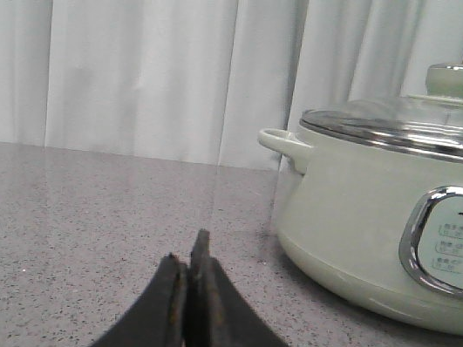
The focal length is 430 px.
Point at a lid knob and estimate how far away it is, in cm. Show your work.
Position in the image: (450, 80)
Edges: (449, 64), (449, 96)
Size in the image = 96 - 64 = 32 px
True size ≈ 2.6 cm
Distance = focal length * true size / size in the image = 430 * 2.6 / 32 = 34.9 cm
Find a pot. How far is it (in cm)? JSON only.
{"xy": [374, 222], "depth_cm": 29.8}
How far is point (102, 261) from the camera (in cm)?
37.2
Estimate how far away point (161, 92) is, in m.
0.76
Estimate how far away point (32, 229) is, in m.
0.42
